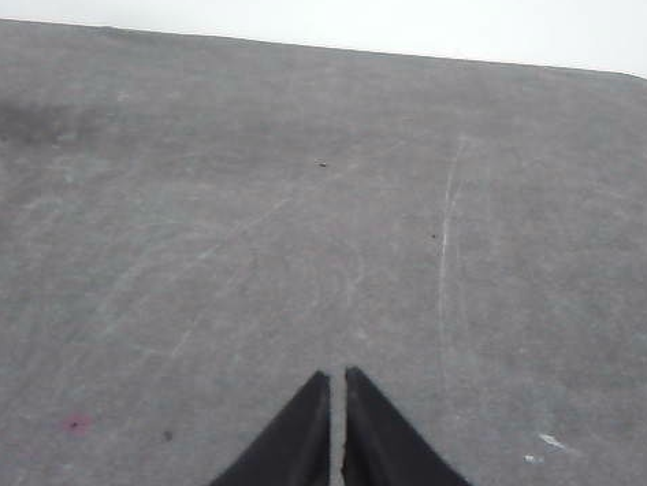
The nearer to the camera, of the spot at (401, 234) and the spot at (634, 184), is the spot at (401, 234).
Of the spot at (482, 284) and the spot at (480, 359), the one sitting further away is the spot at (482, 284).
The z-distance from the camera to the spot at (119, 470) is 231mm.
From the viewpoint of this photo, the spot at (614, 269) is 371mm away.
In camera coordinates, the spot at (404, 25) has a depth of 678mm.
